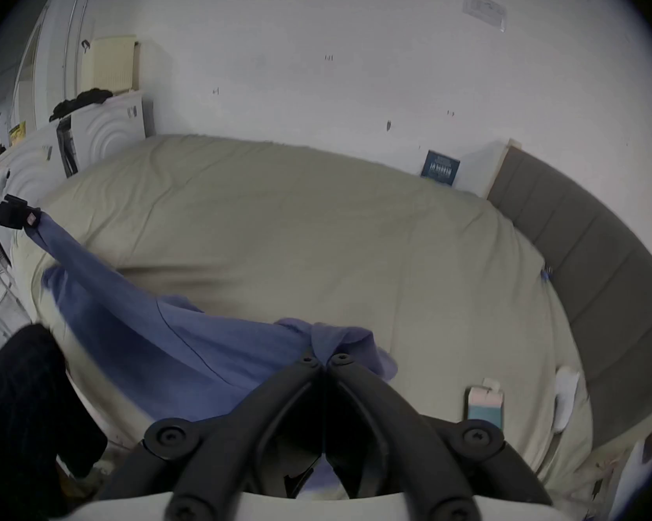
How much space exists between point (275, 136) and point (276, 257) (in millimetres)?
959

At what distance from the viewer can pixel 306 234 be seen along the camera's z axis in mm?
447

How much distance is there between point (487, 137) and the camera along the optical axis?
787 millimetres

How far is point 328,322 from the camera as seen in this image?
312 mm

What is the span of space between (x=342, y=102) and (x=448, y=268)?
91.0cm

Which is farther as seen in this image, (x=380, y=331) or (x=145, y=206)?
(x=145, y=206)

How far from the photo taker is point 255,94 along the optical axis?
36.12 inches

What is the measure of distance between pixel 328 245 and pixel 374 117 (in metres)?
0.829

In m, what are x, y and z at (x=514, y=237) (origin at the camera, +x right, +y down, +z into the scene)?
(0.618, -0.070, 0.556)

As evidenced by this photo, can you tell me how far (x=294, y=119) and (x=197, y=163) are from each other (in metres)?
0.573

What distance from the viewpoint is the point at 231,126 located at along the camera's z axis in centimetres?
106.0

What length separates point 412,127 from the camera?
0.882 meters

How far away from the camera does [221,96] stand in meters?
0.943

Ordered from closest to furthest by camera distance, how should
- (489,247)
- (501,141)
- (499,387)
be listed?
(499,387)
(489,247)
(501,141)

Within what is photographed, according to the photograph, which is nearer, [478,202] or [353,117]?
[478,202]

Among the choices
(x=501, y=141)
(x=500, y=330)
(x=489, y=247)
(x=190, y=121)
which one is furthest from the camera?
(x=190, y=121)

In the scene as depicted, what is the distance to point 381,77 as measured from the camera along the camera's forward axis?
2.503 feet

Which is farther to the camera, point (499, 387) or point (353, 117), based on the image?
point (353, 117)

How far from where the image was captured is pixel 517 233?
57.7cm

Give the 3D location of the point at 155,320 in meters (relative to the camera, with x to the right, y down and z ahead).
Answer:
(-0.170, 0.062, 0.174)

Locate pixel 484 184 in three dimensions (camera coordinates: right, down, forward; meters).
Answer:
(0.841, -0.394, 0.940)

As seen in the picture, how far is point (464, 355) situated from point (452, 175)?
99.9 cm

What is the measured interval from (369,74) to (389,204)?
27.63 inches
